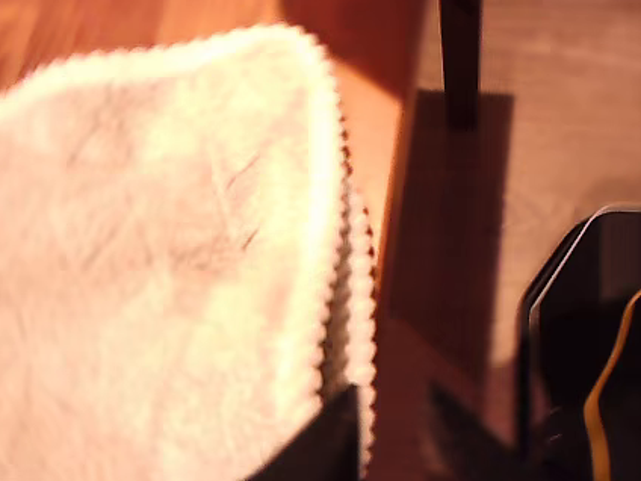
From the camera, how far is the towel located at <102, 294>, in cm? It's about 21.0 cm away.
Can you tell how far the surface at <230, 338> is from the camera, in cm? It's 19.1 cm away.
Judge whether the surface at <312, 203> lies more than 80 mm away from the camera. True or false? True
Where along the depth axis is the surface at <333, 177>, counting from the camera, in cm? It's 19.0 cm away.
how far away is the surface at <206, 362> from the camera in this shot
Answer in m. The camera is 0.191 m from the surface at <206, 362>.
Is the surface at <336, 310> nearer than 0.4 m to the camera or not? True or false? True
